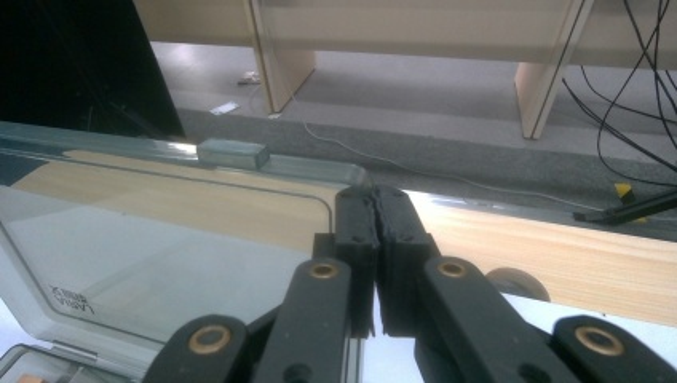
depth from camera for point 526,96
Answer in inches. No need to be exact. The camera is 62 in from point 526,96.
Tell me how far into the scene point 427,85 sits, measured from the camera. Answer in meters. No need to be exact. Maybe 1.92 m.
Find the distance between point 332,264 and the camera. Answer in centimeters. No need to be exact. Maybe 7 cm.
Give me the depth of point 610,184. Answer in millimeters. The camera is 1261 mm from point 610,184.
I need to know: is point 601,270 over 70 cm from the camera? no
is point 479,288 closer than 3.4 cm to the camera no
